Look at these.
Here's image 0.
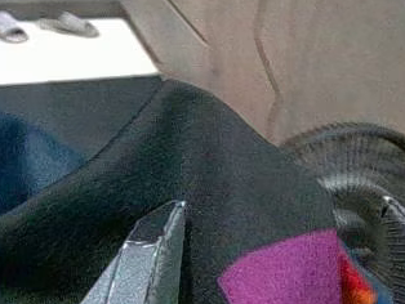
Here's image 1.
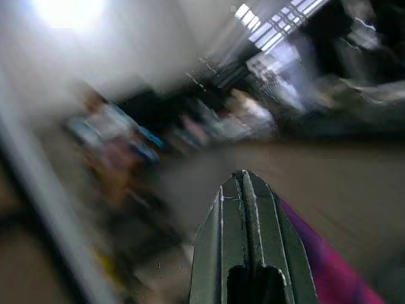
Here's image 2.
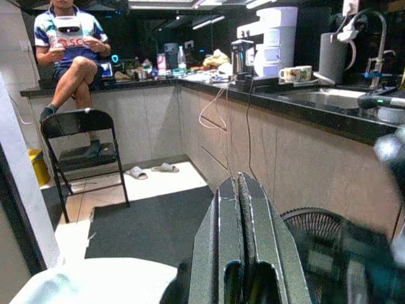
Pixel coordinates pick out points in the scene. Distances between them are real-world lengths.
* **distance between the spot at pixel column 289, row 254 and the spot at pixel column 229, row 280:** 1.8 centimeters
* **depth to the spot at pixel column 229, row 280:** 6.7 centimeters
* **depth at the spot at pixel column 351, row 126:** 68.6 centimeters
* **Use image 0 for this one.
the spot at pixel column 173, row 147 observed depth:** 12.5 centimeters
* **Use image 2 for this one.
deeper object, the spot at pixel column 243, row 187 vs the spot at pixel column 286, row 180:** The spot at pixel column 286, row 180
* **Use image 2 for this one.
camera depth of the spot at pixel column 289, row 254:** 6.9 centimeters
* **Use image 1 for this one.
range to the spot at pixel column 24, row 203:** 86.0 centimeters
